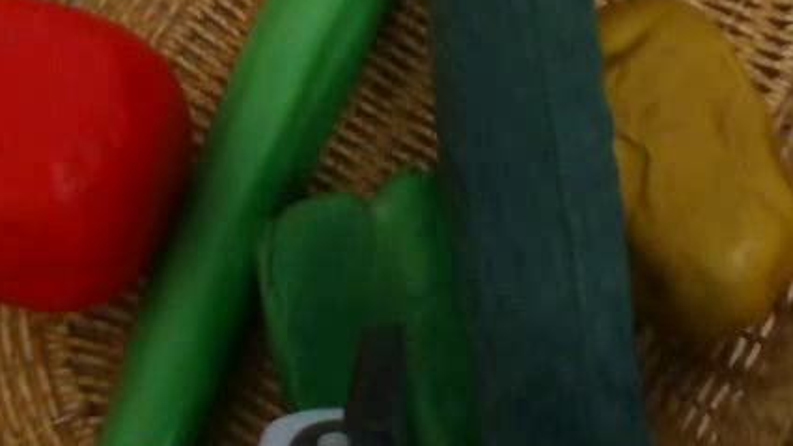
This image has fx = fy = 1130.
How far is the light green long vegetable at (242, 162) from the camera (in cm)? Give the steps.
Actual size ≈ 2.8 cm
Edge pixels: (205, 146), (299, 187)
Size in pixels = √((299 − 205)² + (187 − 146)²) = 103 px
Distance = focal length × actual size ÷ size in pixels = 1130 × 2.8 ÷ 103 = 30.7 cm
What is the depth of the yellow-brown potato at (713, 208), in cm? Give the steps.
Actual size ≈ 8.7 cm
Edge pixels: (683, 2), (732, 335)
Size in pixels = √((732 − 683)² + (335 − 2)²) = 337 px
Distance = focal length × actual size ÷ size in pixels = 1130 × 8.7 ÷ 337 = 29.2 cm
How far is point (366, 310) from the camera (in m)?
0.255
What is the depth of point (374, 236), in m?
0.261
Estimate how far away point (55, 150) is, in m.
0.268
